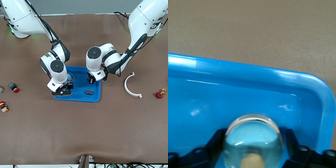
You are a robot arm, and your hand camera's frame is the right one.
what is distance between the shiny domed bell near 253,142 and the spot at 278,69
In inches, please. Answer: roughly 2.7 inches
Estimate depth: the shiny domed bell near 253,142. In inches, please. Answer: I'd say 4.8 inches.
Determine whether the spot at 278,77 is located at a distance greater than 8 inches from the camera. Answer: No
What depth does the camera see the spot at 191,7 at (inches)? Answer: 5.9 inches from the camera.
